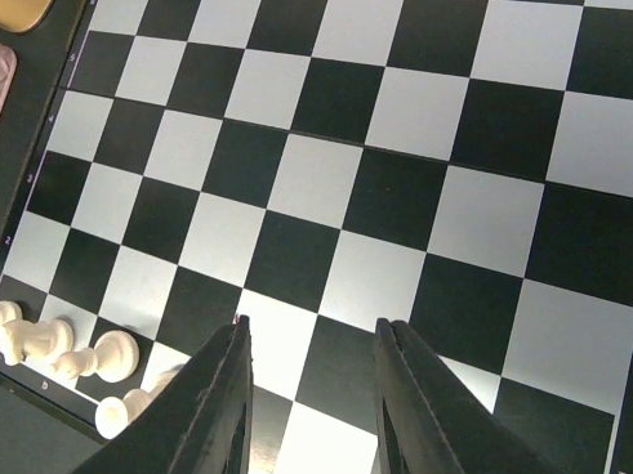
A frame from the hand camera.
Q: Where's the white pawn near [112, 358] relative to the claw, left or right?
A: Looks like left.
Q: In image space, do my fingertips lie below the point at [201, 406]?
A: No.
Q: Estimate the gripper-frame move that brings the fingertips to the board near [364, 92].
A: You'd move 21 millimetres right, 15 millimetres up and 118 millimetres forward.
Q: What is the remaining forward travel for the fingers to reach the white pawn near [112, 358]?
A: Around 73 millimetres forward.
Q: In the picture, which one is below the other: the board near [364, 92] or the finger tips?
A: The finger tips appear below the board near [364, 92] in the picture.
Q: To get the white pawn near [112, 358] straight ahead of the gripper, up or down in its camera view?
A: That's a move down.
